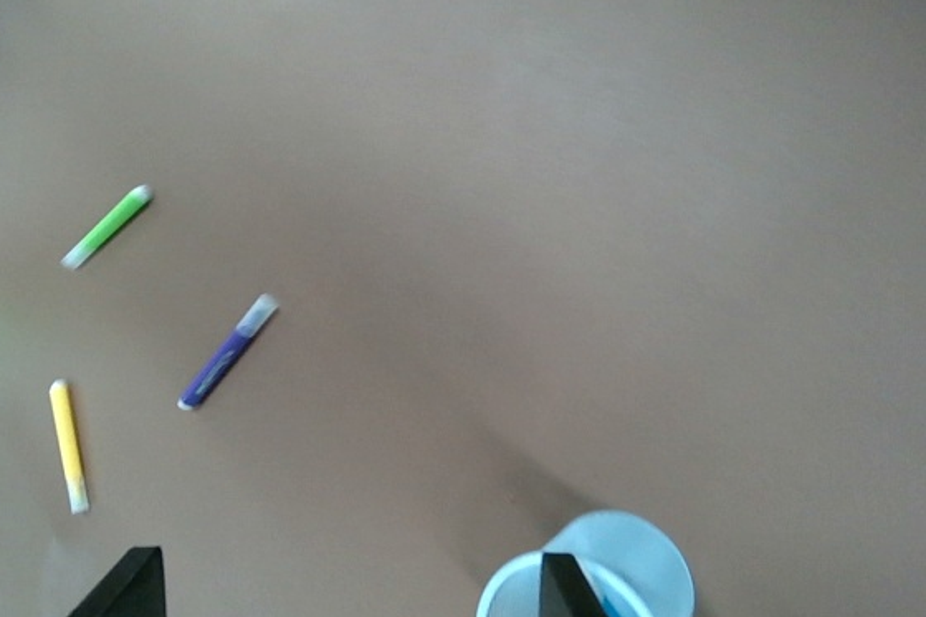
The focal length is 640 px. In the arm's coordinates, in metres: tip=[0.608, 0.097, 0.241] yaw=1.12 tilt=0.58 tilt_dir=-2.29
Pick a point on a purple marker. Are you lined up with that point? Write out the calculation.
Purple marker: pixel (262, 310)
Going straight down, the gripper lands at: (603, 443)
Error right in the picture ≈ -0.260 m
Error up in the picture ≈ 0.089 m
Picture right, in the arm's axes = (cos(yaw), sin(yaw)) = (cos(1.12), sin(1.12)) = (0.436, 0.900)
Picture up, in the arm's axes = (-sin(yaw), cos(yaw)) = (-0.900, 0.436)
Move = error right × picture right + error up × picture up = -0.260 × (0.436, 0.900) + 0.089 × (-0.900, 0.436) = (-0.193, -0.195) m
Target = tip + move = (0.608, 0.097) + (-0.193, -0.195) = (0.415, -0.098) m
Length of the move = √((-0.193)² + (-0.195)²) = 0.274 m
Lined up (within 0.02 m)? 0.274 ≥ 0.02, so no
